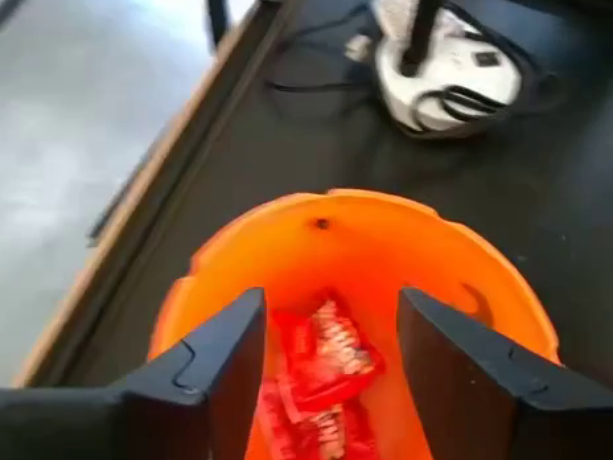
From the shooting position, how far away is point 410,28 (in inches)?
13.48

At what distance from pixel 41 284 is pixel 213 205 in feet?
3.546

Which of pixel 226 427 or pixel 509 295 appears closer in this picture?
pixel 226 427

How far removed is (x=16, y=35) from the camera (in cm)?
146.0

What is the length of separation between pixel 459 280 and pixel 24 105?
5.207 ft

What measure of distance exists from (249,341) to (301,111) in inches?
13.21

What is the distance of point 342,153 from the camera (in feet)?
1.243

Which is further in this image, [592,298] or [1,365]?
[1,365]

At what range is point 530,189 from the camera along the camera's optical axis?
0.382 m

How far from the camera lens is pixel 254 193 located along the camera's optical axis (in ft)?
1.175

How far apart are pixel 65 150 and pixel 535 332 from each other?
145.6cm

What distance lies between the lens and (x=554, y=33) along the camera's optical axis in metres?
0.452

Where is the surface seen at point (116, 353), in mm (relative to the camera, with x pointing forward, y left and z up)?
(301, 138, -90)

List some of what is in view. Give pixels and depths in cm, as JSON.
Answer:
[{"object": "red-wrapped candy", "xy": [317, 364], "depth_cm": 25.9}]

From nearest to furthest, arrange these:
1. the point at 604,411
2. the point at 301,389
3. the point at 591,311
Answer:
the point at 604,411 → the point at 301,389 → the point at 591,311

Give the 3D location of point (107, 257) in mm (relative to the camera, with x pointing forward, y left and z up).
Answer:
(316, 152, -21)

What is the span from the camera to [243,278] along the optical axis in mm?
224

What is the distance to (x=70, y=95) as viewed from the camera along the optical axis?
138.9cm
